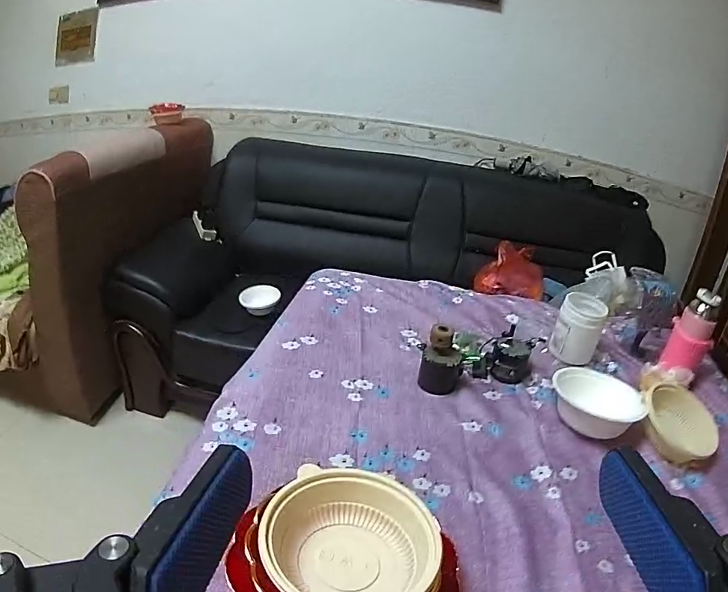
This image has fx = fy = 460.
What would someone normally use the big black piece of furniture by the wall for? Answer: It is a sofa, used for sitting or lounging on.
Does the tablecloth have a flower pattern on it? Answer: Yes, it is printed with small flowers.
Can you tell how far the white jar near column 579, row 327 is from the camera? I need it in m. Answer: 0.71 m
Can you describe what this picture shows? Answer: A gripper reaches over a purple flowered tablecloth holding bowls, a white jar, a pink bottle and small dark mechanical parts, with a black sofa against the wall behind.
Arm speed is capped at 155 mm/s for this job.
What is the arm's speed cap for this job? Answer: 155 mm/s
